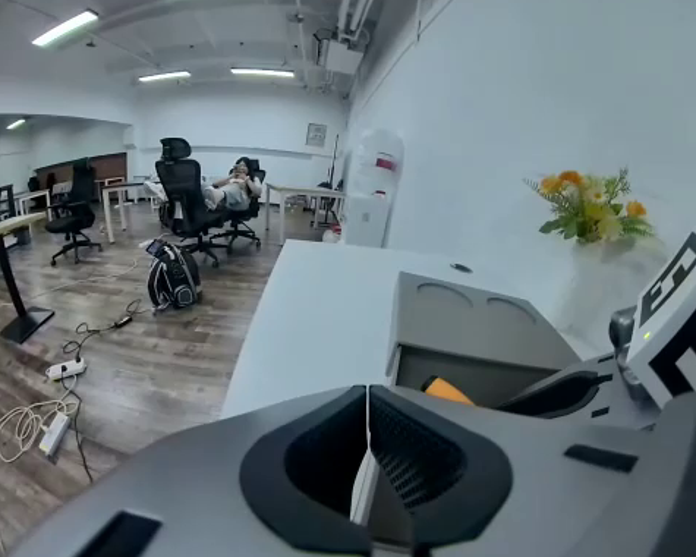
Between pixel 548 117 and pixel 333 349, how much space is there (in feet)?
2.372

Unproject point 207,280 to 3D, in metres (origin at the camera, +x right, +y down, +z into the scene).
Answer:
(-1.240, 0.018, 1.800)

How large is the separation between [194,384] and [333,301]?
102.5 centimetres

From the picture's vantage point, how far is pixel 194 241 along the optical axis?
2165 millimetres

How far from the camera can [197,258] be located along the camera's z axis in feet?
7.119

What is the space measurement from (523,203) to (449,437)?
0.651 meters

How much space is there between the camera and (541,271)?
417 mm

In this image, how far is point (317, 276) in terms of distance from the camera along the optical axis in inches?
15.94

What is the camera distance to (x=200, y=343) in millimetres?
1145

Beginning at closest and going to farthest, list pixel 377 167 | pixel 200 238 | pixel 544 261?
pixel 544 261, pixel 377 167, pixel 200 238

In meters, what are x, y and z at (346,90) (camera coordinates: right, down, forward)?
(-0.108, -4.270, 4.145)

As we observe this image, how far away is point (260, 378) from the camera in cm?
18.9

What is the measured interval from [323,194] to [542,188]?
9.163 feet

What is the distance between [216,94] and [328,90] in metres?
2.582

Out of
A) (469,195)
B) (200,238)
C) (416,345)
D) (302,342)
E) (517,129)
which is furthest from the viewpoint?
(200,238)

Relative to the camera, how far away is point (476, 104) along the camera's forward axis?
626 millimetres

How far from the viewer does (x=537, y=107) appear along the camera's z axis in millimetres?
383

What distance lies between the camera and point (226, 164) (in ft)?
15.020

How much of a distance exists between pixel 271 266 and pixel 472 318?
225.7cm

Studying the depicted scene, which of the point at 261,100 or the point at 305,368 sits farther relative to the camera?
the point at 261,100

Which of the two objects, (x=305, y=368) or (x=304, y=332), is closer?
(x=305, y=368)

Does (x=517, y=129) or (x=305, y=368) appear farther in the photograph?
(x=517, y=129)

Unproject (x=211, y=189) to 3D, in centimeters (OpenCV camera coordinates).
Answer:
(-117.9, -75.8, 169.5)
